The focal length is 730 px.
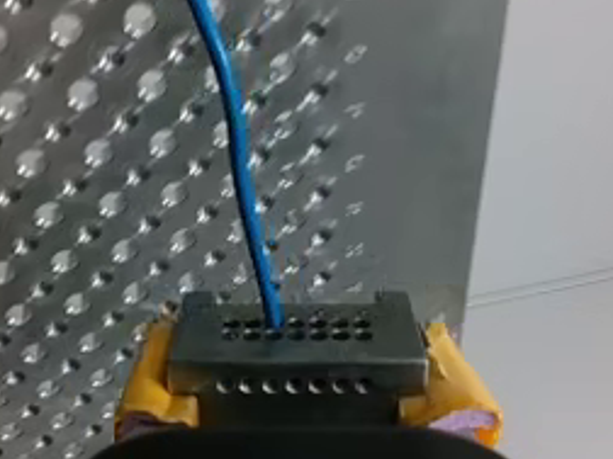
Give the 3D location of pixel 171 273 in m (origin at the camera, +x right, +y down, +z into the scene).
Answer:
(-0.048, 0.016, 0.260)

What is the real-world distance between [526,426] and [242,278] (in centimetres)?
94.2

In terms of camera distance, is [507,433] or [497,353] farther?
[497,353]

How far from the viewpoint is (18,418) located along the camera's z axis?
0.935 feet

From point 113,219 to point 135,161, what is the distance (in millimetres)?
23

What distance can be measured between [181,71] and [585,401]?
3.516 ft

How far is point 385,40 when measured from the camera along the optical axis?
0.747 ft

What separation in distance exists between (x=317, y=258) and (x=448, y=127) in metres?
0.067

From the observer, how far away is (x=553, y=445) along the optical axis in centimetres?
107.1

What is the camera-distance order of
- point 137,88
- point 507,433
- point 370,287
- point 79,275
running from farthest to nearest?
point 507,433
point 370,287
point 79,275
point 137,88

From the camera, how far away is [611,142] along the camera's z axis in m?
1.182

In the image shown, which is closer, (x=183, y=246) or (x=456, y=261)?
(x=183, y=246)

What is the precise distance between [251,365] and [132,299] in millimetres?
152

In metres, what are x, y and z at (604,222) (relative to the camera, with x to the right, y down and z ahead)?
(0.514, -0.012, 1.288)

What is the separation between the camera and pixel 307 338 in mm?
127

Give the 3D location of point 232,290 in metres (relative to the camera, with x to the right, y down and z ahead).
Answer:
(-0.028, 0.023, 0.273)

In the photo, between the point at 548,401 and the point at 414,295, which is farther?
the point at 548,401

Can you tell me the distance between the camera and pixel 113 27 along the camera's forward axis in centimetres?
20.3

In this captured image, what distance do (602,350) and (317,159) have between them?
1.104 meters

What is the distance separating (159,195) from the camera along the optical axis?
9.44 inches

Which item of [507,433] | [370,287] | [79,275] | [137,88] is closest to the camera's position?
[137,88]

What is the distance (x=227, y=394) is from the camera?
12.4cm

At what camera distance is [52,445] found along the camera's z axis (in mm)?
298
